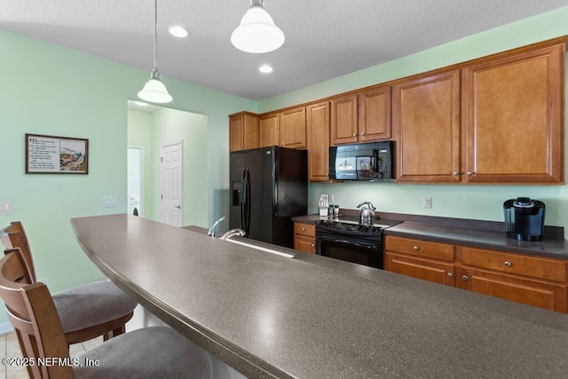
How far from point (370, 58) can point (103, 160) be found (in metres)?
3.16

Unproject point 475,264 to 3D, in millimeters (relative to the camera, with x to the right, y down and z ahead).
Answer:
(1462, 577, 2109)

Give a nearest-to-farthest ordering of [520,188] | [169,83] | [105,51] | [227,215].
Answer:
[520,188] → [105,51] → [169,83] → [227,215]

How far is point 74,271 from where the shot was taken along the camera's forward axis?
2854 mm

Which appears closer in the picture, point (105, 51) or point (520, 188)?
point (520, 188)

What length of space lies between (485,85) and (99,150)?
3.81 metres

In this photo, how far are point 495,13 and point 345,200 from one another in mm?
2293

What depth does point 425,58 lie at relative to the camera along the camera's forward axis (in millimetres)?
2889

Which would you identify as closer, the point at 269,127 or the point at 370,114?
the point at 370,114

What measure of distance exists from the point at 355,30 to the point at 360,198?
1.87 m

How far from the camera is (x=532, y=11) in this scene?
7.34 feet

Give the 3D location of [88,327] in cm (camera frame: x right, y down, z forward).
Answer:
(-84, 59, 118)

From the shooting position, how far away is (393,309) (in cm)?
60

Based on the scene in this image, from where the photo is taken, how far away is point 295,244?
11.4 feet

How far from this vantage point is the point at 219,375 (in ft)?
3.19

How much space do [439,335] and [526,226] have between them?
231 centimetres

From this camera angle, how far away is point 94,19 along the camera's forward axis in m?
2.32

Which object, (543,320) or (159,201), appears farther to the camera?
(159,201)

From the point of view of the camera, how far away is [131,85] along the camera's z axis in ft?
10.6

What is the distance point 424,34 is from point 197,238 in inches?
106

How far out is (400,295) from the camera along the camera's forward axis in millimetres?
688

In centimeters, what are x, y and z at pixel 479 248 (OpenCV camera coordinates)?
(148, 44, 209)

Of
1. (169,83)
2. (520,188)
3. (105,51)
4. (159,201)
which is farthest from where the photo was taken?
(159,201)
